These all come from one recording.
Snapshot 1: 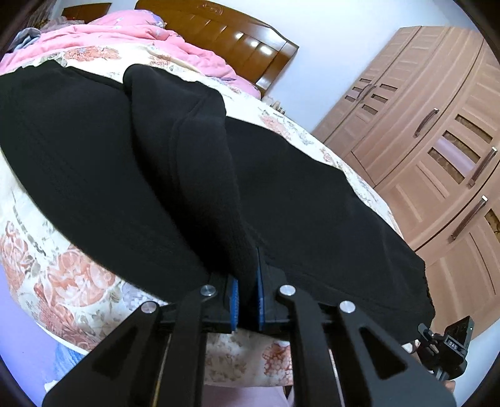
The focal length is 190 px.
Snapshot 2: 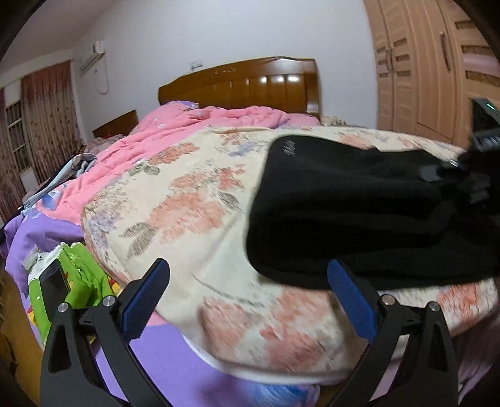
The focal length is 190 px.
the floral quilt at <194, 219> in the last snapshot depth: 21.7 centimetres
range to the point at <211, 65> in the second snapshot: 165.4 centimetres
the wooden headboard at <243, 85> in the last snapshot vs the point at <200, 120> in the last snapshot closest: the point at <200, 120> in the last snapshot
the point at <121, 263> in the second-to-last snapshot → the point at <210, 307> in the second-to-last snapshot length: 6.5 centimetres
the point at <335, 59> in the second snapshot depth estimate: 128.6 centimetres
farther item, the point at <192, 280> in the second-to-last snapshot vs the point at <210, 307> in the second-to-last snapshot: the point at <192, 280> in the second-to-last snapshot
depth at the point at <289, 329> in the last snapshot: 11.2 centimetres
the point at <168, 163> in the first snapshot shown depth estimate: 12.5 centimetres
